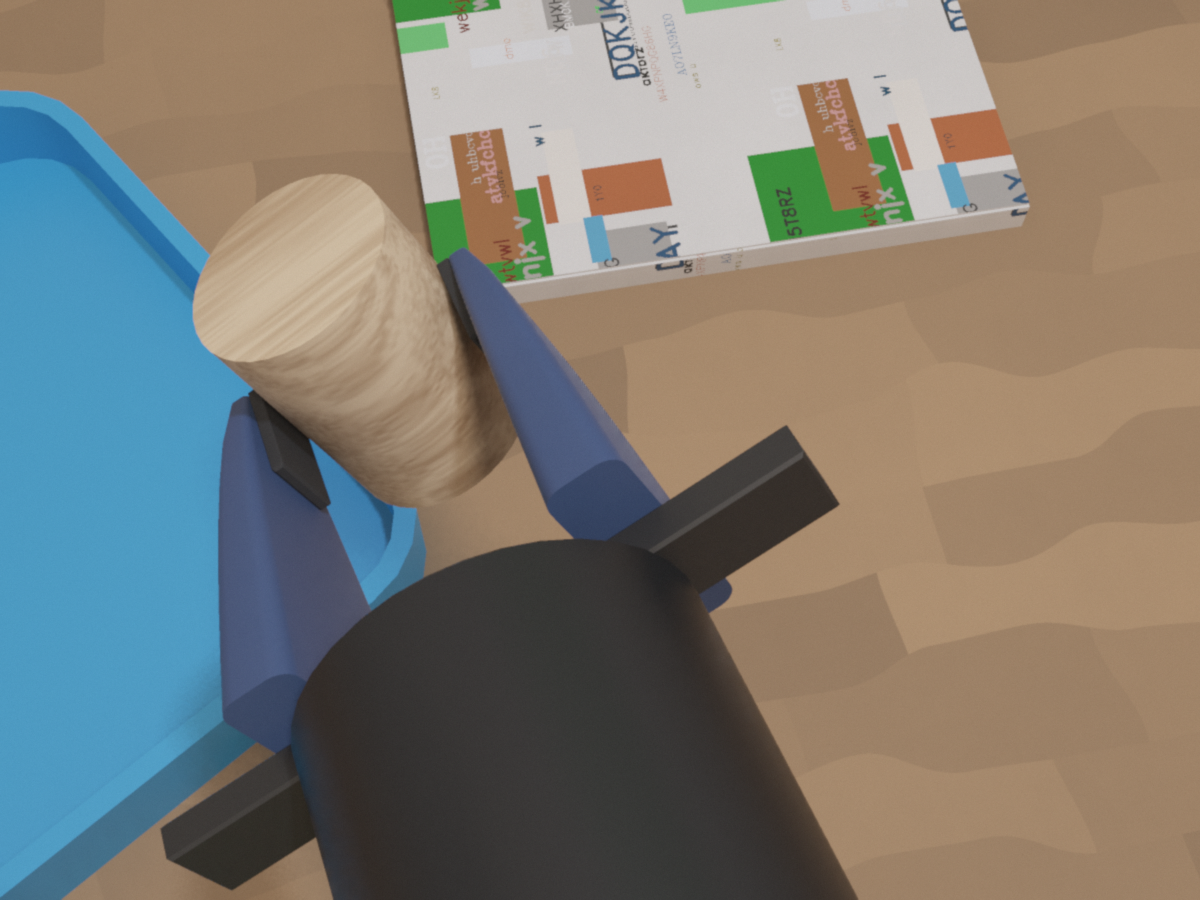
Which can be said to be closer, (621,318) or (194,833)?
(194,833)

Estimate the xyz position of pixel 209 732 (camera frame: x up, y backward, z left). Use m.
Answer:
(-0.081, -0.467, 0.112)

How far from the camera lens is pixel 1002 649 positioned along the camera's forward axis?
0.513m

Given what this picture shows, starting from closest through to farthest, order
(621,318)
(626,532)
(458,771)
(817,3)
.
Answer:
1. (458,771)
2. (626,532)
3. (621,318)
4. (817,3)

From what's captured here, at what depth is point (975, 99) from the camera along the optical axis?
591 mm

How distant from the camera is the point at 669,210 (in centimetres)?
57.0

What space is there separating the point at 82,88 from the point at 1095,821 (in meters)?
0.440

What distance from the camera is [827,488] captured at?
0.704 ft

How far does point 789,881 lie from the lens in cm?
17.2

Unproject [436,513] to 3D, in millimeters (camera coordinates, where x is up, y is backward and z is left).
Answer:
(-21, -533, 54)

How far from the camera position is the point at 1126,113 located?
1.985 ft

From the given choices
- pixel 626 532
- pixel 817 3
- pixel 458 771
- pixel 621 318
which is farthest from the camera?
pixel 817 3

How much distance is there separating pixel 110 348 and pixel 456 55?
0.165 meters

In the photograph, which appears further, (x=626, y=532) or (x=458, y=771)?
(x=626, y=532)

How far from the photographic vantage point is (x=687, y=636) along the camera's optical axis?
0.198 metres

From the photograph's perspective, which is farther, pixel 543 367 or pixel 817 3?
pixel 817 3

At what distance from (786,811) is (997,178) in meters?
0.433

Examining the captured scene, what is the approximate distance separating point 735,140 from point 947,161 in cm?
7.6

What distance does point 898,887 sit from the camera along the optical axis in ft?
1.578

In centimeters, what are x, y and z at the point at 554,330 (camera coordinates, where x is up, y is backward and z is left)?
(4.1, -56.3, 1.6)

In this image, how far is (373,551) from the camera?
20.62 inches

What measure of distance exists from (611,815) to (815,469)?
60 millimetres

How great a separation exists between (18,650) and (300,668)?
32.9 cm
